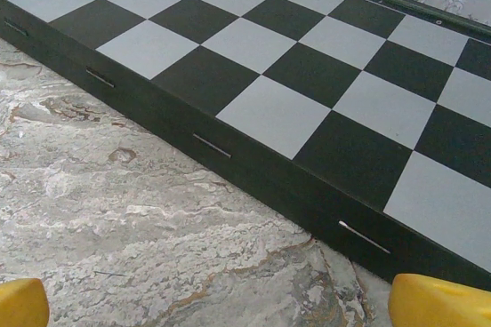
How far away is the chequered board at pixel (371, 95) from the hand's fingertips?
13.0 cm.
